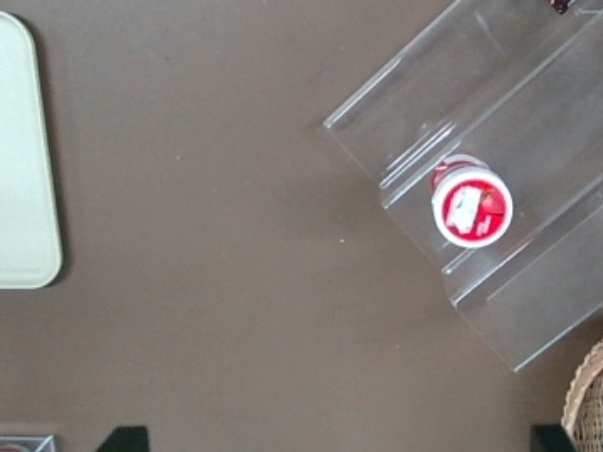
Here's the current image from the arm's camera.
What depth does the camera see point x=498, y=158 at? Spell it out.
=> twenty-three inches
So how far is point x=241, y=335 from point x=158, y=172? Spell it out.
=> seven inches
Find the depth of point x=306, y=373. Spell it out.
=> twenty-six inches
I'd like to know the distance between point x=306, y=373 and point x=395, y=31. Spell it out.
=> thirteen inches
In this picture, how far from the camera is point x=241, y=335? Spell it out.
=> twenty-six inches
